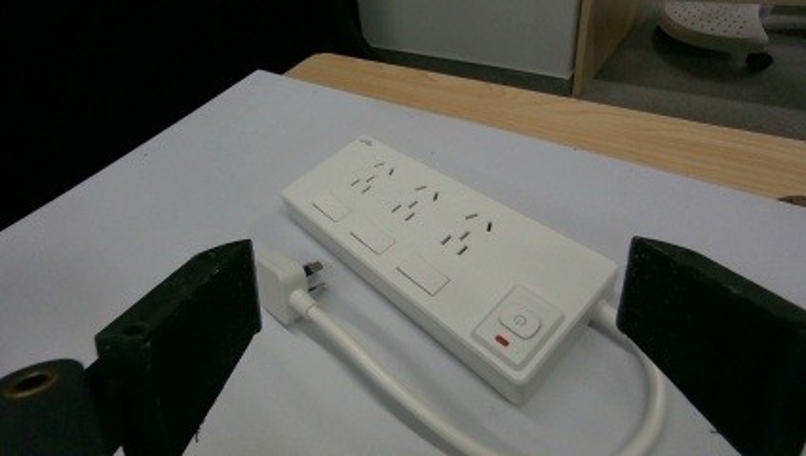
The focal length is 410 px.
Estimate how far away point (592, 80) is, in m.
1.45
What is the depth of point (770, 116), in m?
1.17
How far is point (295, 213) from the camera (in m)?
0.30
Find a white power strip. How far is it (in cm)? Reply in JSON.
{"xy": [498, 285], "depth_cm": 21.6}
